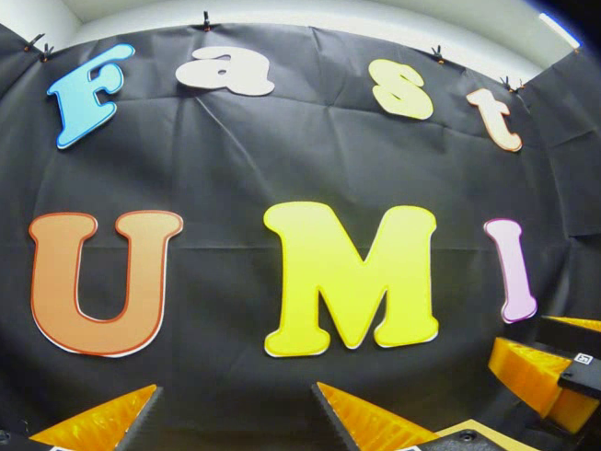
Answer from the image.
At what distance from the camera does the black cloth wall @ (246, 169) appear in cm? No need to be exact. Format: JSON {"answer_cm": 52}
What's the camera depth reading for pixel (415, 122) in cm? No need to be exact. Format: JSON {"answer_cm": 67}
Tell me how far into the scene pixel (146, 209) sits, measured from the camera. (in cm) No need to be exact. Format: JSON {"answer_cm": 46}
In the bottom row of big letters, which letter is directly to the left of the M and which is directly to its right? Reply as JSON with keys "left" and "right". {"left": "U", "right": "I"}
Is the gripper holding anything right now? No, nothing visible.
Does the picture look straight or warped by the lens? It looks warped, with a wide fisheye-style curve bending the scene.
